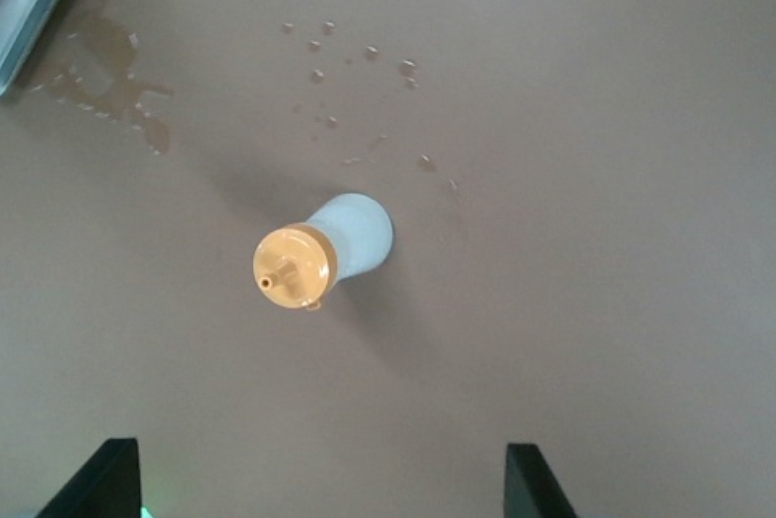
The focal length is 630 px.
- Relative to the fingertips, is the bottle near (344, 241) or the cap near (294, 259) nearer? Reply in plain English.
- The cap — that one's closer.
